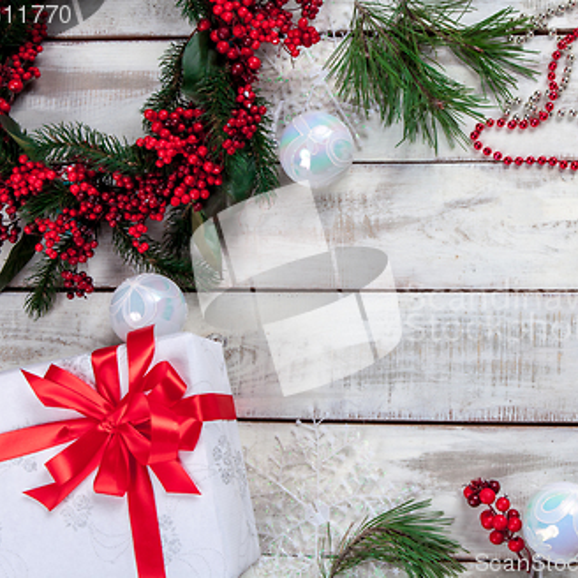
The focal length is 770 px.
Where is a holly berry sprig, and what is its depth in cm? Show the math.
Position in the image: (497, 515)
Opposite edges: (473, 480), (529, 571)
Span in the image = √((529 - 473)² + (571 - 480)²) = 107 px
Actual span ≈ 8.3 cm
Distance = focal length · actual span / span in the image = 770 · 8.3 / 107 = 59.7 cm
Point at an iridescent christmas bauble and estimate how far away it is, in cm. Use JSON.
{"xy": [563, 522], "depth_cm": 56.3}
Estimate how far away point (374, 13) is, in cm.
63.0
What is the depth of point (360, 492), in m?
0.64
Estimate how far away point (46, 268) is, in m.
0.64
